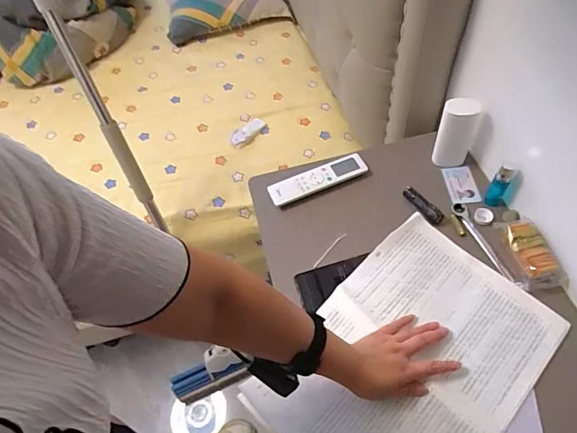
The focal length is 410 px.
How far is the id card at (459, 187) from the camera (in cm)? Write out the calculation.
Edges: (454, 167), (467, 203)
Physical size ≈ 7.6 cm
Apparent size = sqrt((467 - 454)^2 + (203 - 167)^2) = 38 px
Depth = focal length * physical size / apparent size = 410 * 7.6 / 38 = 82.0 cm
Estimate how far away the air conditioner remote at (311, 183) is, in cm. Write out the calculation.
Edges: (270, 198), (364, 161)
Physical size ≈ 19.8 cm
Apparent size = sqrt((364 - 270)^2 + (198 - 161)^2) = 101 px
Depth = focal length * physical size / apparent size = 410 * 19.8 / 101 = 80.4 cm
